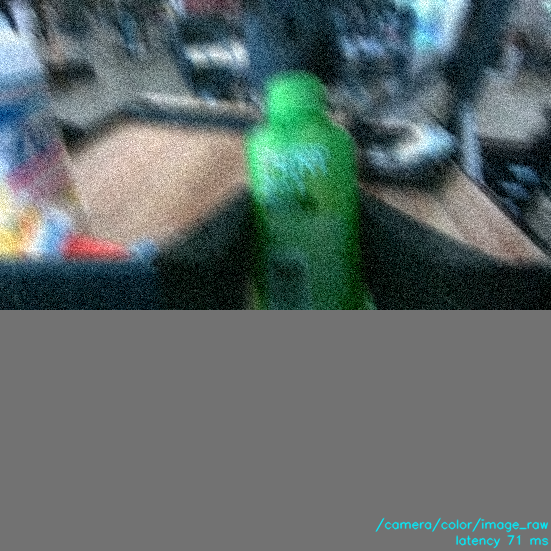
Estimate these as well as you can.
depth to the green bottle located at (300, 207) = 8.8cm
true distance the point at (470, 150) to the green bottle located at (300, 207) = 57.8cm
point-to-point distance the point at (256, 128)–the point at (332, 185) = 53.2cm
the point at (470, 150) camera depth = 53.4cm
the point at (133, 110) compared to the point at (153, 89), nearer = The point at (133, 110)
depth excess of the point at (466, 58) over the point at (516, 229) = 13.8cm
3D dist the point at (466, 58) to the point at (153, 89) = 371.3cm
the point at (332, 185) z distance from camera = 9.0cm
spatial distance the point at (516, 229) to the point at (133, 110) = 75.2cm
